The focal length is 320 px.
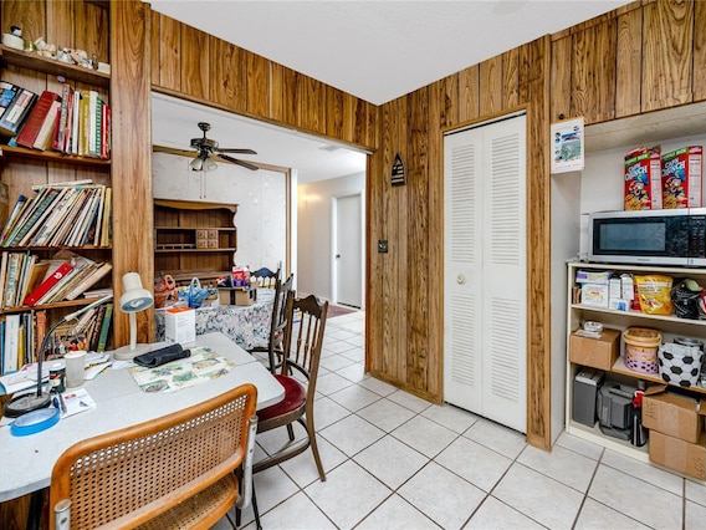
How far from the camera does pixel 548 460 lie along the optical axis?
1927 millimetres

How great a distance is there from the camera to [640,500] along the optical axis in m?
1.61

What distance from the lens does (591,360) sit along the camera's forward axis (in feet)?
6.76

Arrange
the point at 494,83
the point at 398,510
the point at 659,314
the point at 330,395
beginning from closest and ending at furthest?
the point at 398,510
the point at 659,314
the point at 494,83
the point at 330,395

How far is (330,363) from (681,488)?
2679 mm

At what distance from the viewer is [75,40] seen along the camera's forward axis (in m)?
1.64

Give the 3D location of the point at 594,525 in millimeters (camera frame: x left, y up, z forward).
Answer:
(-1120, -1206, 1472)

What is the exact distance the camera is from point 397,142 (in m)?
2.87

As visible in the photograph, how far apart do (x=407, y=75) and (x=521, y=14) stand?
0.86 m

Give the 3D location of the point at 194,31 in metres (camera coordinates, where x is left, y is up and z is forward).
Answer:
(0.94, 1.38, 1.91)

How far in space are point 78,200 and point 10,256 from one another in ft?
1.19

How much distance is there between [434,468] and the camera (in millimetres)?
1871

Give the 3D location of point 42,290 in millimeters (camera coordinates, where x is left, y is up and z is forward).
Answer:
(1450, -119, 1521)

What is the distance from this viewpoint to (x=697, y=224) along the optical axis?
1.73m

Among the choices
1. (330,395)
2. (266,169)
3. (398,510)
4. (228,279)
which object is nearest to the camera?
(398,510)

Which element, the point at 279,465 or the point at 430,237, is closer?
the point at 279,465

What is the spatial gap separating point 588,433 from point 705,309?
1032 millimetres

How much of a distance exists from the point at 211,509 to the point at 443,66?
2795 millimetres

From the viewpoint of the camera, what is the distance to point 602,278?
2.07 m

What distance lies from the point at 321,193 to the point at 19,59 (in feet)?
17.6

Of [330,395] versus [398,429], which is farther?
[330,395]

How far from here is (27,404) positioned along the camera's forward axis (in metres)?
1.10

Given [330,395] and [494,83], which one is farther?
[330,395]
